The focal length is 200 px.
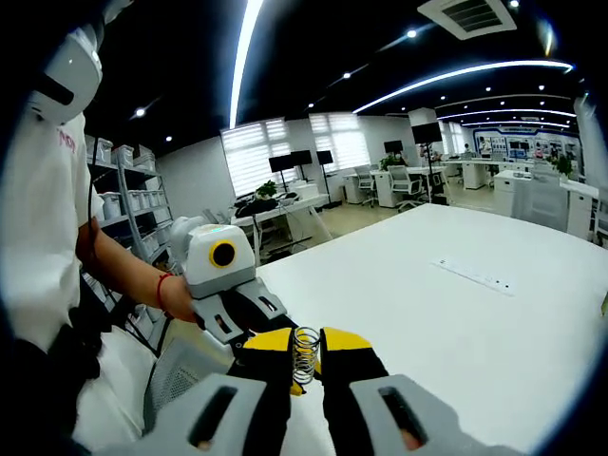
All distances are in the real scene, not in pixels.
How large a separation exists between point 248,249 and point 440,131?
3.810 m

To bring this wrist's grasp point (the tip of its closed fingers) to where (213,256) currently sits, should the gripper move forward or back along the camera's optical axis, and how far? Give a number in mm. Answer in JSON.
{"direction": "forward", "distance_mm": 42}

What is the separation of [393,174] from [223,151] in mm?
3781

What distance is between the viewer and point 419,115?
465.5 cm

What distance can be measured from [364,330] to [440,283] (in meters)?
0.244

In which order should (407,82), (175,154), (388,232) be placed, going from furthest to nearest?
(175,154) > (407,82) > (388,232)

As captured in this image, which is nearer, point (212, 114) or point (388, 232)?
point (388, 232)

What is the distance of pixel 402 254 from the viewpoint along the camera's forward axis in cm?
63.3

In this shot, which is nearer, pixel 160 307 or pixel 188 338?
pixel 160 307

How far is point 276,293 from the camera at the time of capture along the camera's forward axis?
597 mm

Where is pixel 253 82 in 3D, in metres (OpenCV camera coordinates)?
(-0.991, -2.745, 2.710)

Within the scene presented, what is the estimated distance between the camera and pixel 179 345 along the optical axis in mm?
243

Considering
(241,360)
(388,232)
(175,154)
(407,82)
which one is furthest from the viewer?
(175,154)

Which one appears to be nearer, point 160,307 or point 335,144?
point 160,307

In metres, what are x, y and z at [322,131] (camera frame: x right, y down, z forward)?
(0.378, -2.790, 4.863)

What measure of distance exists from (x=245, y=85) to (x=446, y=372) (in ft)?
13.495

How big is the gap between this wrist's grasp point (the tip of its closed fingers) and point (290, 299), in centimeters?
44.6

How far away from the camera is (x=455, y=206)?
3110 millimetres

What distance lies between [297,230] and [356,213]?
1643 millimetres

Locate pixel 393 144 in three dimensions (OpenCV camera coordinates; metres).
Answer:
(2.657, -2.816, 5.375)

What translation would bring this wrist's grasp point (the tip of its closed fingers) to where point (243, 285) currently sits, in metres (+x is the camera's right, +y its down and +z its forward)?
(-0.074, -0.007, 0.079)

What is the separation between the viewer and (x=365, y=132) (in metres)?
5.285

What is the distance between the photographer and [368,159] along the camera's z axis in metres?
5.461

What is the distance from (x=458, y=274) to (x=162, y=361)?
687 millimetres

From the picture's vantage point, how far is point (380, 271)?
0.577 meters

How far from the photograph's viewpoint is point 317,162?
16.361 ft

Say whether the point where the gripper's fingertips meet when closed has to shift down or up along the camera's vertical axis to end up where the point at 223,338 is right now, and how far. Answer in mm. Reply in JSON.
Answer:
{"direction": "down", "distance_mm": 23}
